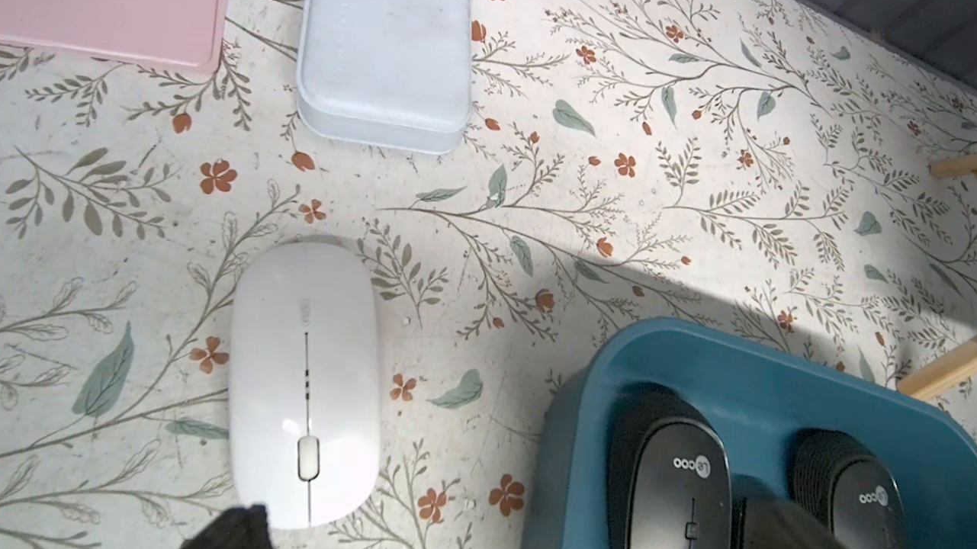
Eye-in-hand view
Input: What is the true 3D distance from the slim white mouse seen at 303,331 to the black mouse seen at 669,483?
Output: about 17.5 centimetres
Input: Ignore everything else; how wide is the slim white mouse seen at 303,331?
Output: about 5.7 centimetres
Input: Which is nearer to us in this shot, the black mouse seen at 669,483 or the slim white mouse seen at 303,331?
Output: the slim white mouse
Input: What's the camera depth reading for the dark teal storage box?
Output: about 27.5 centimetres
